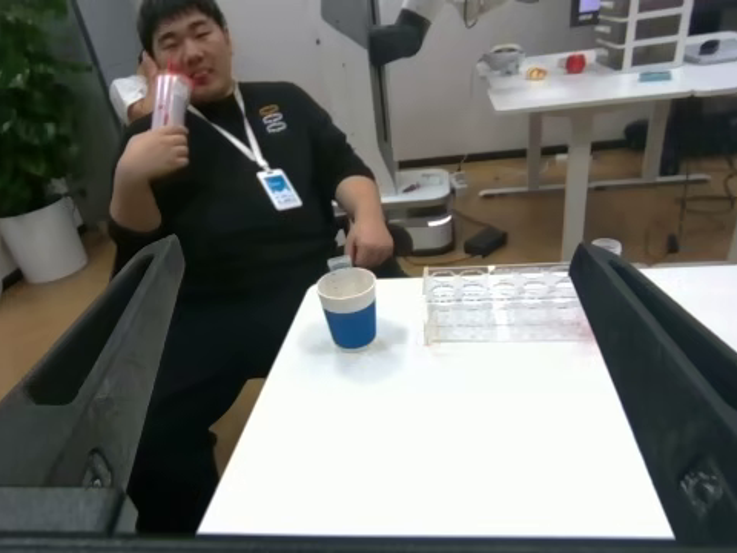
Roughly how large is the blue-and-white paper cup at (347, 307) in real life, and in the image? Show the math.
True size ≈ 10.4 cm
Edges: (347, 269), (347, 349)
Size in the image = 349 - 269 = 80 px
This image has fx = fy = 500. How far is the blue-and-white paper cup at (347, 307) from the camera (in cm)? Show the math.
Distance from the camera = focal length × true size / size in the image = 500 × 10.4 / 80 = 65.0 cm
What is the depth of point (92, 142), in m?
2.905
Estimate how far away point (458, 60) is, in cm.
325.7
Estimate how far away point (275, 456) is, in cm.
52.4
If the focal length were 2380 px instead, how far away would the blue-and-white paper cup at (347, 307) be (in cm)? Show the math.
Distance from the camera = focal length × true size / size in the image = 2380 × 10.4 / 80 = 309.4 cm
